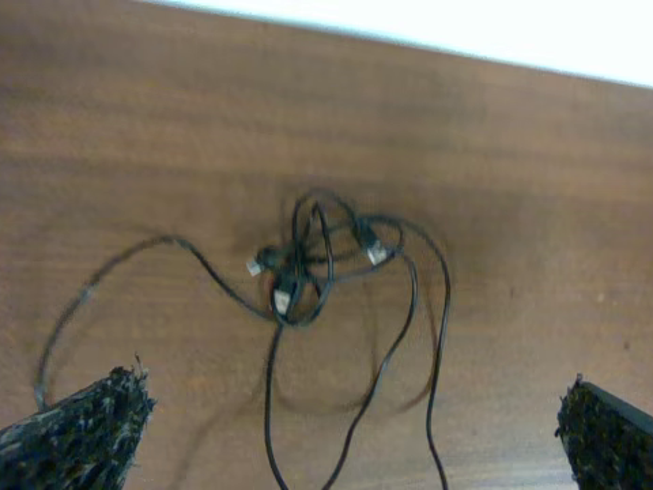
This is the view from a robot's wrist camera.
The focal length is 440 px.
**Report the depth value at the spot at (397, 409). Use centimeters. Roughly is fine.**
about 33 cm

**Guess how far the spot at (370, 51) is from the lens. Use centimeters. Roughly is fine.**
about 42 cm

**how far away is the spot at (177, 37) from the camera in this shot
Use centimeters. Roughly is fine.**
about 38 cm

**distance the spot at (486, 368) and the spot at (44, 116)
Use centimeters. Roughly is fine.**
about 39 cm

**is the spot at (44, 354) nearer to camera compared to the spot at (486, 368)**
yep

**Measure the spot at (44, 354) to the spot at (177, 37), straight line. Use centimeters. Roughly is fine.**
about 27 cm

